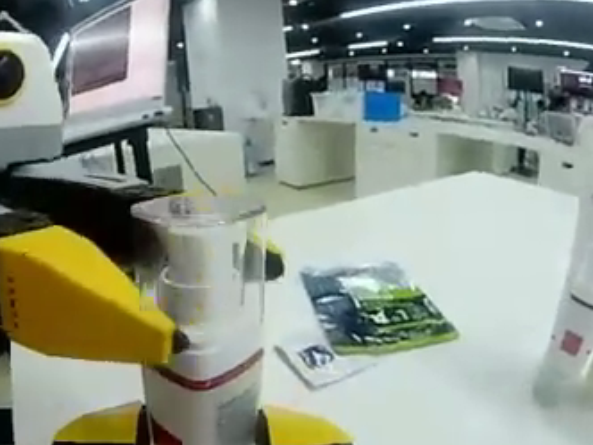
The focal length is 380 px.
> For this image, determine the depth of the pump bottle seen at column 202, row 360.
8.2 cm
> For this image, determine the depth of the spot at pixel column 29, row 417.
18.6 cm
> For this image, determine the depth of the spot at pixel column 284, row 308.
35.1 cm
> For this image, determine the depth of the spot at pixel column 297, row 88.
367.9 cm
> For this image, determine the depth of the spot at pixel column 443, row 183.
88.1 cm
> For this image, determine the depth of the spot at pixel column 140, row 145.
74.0 cm
> How far into the scene is the spot at pixel column 211, row 102, counting from the camera?
446.2 cm
